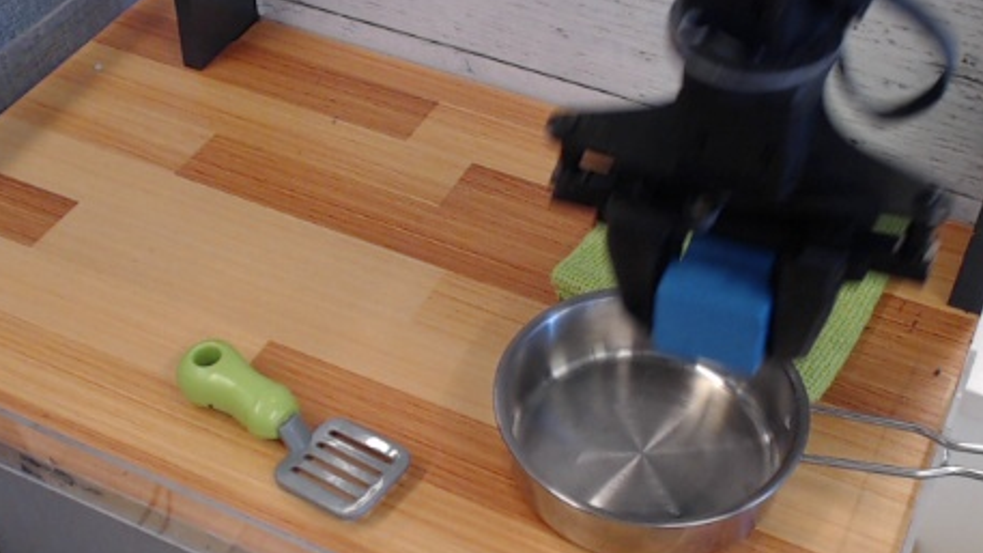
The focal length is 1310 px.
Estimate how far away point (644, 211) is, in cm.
35.2
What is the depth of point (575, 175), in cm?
36.1
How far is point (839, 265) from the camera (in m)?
0.33
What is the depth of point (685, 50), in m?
0.30
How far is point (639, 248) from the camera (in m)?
0.36
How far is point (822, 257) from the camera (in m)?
0.34
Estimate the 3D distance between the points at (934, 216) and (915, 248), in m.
0.02
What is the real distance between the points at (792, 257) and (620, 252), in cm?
4.7
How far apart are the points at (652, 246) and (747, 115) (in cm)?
5.6
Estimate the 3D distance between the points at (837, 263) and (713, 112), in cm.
5.4
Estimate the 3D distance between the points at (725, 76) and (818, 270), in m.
0.07
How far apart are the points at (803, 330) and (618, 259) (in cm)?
5.4
